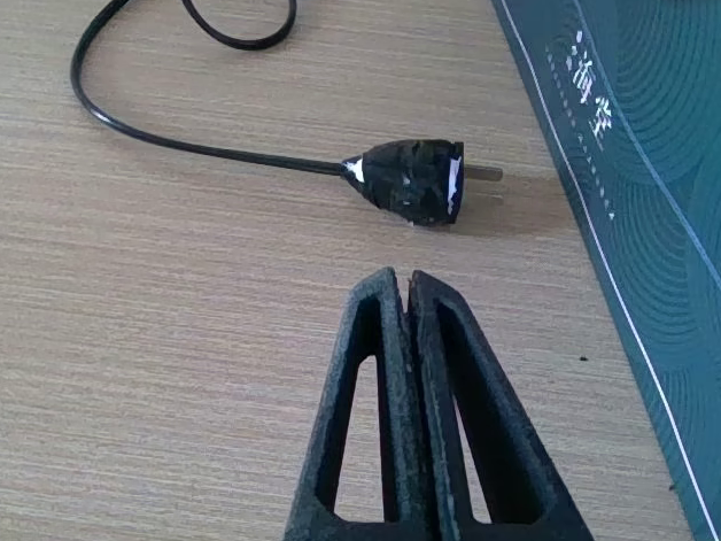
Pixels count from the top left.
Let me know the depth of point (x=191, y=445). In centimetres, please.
23.2 cm
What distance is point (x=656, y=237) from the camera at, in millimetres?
240 mm
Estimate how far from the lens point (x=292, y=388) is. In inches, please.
9.7 in
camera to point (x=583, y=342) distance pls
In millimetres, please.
265 mm
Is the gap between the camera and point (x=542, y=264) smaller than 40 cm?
Yes
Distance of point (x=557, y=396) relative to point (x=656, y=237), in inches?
2.4 in
